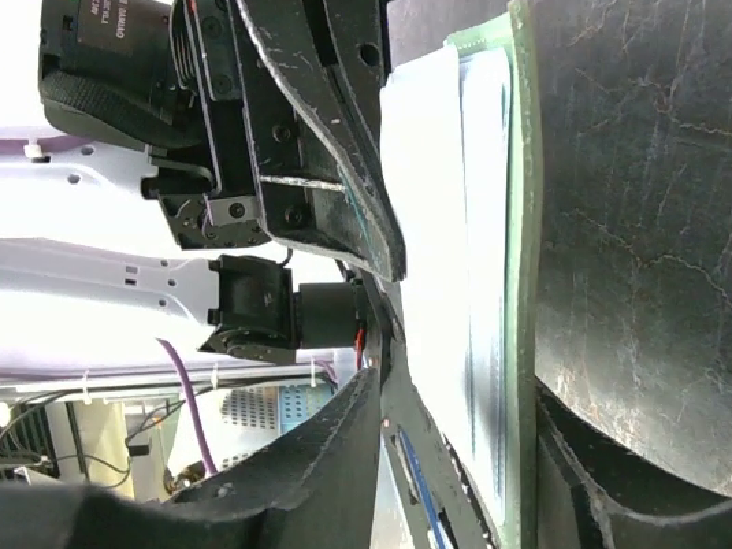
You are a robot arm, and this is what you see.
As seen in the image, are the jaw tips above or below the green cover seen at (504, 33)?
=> below
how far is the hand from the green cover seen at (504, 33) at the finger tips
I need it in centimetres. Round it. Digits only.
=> 9
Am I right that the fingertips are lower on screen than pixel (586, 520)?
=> no
